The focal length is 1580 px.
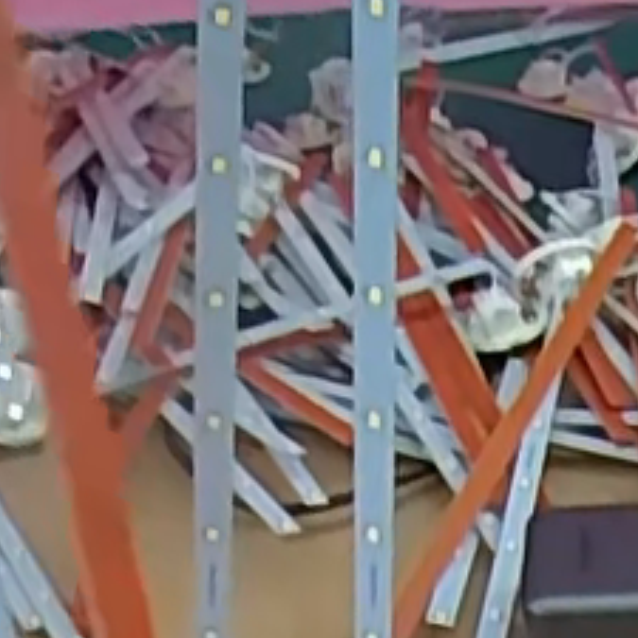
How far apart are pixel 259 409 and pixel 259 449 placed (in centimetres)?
2.2

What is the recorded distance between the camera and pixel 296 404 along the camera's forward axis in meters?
0.66

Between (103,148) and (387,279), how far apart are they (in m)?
0.50

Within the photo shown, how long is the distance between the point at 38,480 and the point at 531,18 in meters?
0.54

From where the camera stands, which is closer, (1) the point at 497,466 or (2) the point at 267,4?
(1) the point at 497,466

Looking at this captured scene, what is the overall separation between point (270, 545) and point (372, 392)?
0.703 feet

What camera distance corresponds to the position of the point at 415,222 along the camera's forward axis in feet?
2.57

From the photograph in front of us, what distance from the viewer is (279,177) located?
79.3 centimetres

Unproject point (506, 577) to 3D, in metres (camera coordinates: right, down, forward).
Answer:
(0.065, 0.090, 0.550)

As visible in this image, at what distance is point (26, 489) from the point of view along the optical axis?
0.67 metres

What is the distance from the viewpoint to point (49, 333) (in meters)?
0.23

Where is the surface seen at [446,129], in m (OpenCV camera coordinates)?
(0.072, -0.106, 0.897)

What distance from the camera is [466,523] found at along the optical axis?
58.0 centimetres

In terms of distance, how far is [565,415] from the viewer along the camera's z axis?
633 mm

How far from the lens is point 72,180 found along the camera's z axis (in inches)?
32.44

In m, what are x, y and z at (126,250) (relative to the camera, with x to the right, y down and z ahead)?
(-0.089, -0.031, 0.734)

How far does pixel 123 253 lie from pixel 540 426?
0.740ft

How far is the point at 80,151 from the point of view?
2.751 ft
